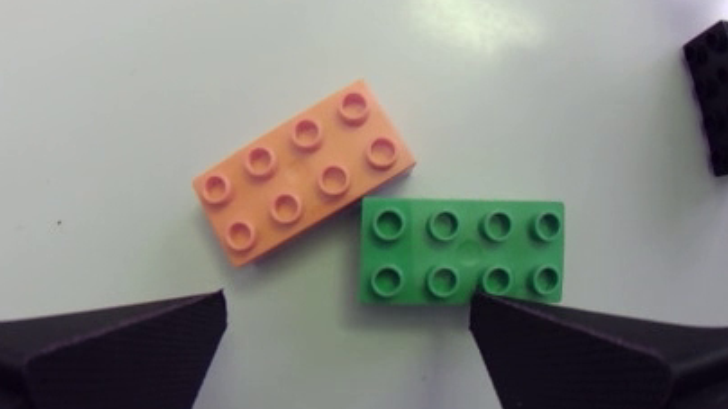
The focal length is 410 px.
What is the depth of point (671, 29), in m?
0.134
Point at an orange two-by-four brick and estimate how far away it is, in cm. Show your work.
Pixel: (334, 152)
Edges: (211, 226), (388, 121)
Size in the image = sqrt((388 - 211)**2 + (226 - 121)**2) = 206 px
True size ~ 6.2 cm
Depth = focal length * true size / size in the image = 410 * 6.2 / 206 = 12.3 cm
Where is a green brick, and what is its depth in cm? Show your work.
Pixel: (445, 247)
Edges: (460, 304), (463, 201)
Size in the image = sqrt((463 - 460)**2 + (304 - 201)**2) = 103 px
True size ~ 3.0 cm
Depth = focal length * true size / size in the image = 410 * 3.0 / 103 = 11.9 cm
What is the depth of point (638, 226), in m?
0.129
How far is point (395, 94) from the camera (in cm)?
14.0
